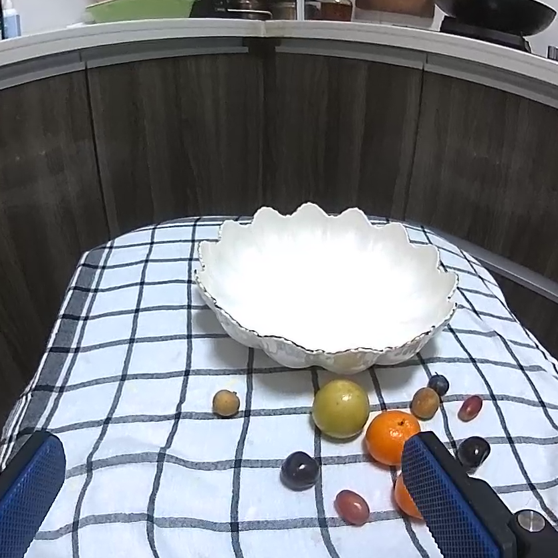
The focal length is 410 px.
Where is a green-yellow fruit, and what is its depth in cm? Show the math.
Pixel: (341, 408)
Edge pixels: (333, 441), (348, 379)
Size in pixels = √((348 − 333)² + (441 − 379)²) = 64 px
Actual size ≈ 5.2 cm
Distance = focal length × actual size ÷ size in pixels = 410 × 5.2 ÷ 64 = 33.3 cm
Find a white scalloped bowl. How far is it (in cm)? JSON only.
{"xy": [324, 291], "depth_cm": 48.9}
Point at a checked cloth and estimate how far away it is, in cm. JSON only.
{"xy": [170, 464], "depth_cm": 30.1}
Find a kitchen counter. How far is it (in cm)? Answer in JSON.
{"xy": [170, 33], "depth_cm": 60.4}
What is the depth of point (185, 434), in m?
0.332
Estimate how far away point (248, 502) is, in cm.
28.0
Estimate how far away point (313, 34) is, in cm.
67.6
